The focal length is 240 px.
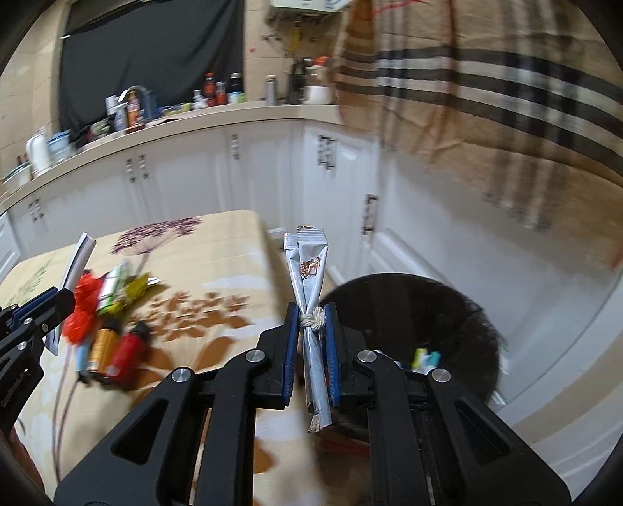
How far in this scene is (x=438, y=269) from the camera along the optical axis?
0.444 m

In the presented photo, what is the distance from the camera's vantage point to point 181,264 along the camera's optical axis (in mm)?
279

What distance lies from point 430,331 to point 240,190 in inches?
39.97

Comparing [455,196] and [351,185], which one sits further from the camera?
[351,185]

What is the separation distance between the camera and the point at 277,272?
0.286 metres

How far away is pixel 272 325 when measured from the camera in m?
0.208

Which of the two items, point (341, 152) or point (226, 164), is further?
point (226, 164)

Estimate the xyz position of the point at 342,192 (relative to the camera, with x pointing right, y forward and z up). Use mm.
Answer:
(101, 789, 196)

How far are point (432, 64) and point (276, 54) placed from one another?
1.424 m

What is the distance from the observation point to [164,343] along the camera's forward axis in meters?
0.181

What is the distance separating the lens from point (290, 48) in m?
1.145

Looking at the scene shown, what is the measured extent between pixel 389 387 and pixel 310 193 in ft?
3.624

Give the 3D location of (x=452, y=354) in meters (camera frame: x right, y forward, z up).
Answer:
(0.236, 0.330, -0.174)

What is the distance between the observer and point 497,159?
0.222 m

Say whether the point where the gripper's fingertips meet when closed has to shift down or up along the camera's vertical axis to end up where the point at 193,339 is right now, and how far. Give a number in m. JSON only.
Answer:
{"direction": "down", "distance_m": 0.044}

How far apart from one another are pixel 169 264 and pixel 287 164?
942 millimetres

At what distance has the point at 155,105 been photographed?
1102 mm

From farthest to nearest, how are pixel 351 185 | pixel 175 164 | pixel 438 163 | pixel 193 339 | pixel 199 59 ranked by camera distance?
pixel 199 59
pixel 175 164
pixel 351 185
pixel 438 163
pixel 193 339

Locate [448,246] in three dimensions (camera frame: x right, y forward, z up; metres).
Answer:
(0.258, 0.406, 0.009)

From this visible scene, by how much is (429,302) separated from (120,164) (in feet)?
4.135

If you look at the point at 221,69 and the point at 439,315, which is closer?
the point at 439,315

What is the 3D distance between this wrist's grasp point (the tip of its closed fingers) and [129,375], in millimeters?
172

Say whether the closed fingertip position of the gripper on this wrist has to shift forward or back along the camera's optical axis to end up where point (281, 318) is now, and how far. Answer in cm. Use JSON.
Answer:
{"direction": "forward", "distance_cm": 9.3}

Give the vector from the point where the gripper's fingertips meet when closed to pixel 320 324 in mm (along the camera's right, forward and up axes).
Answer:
(3, -14, 0)

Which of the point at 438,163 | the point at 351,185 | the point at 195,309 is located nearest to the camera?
the point at 195,309

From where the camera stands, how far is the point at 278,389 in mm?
65

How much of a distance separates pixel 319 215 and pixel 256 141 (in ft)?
1.479
